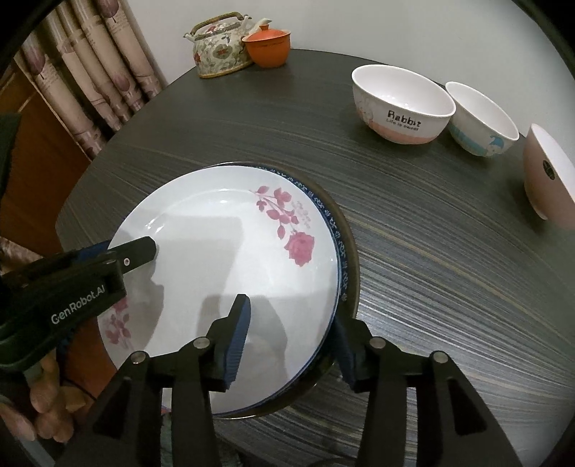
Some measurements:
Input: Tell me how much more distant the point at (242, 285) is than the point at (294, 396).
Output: approx. 45 millimeters
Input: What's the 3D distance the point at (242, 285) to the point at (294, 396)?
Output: approx. 75 millimeters
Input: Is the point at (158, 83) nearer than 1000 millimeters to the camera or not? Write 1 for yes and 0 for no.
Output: 1
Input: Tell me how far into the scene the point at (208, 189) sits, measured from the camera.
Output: approx. 159 millimeters
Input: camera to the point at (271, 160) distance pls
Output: approx. 205 millimeters
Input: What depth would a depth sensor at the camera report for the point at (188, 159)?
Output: approx. 225 millimeters
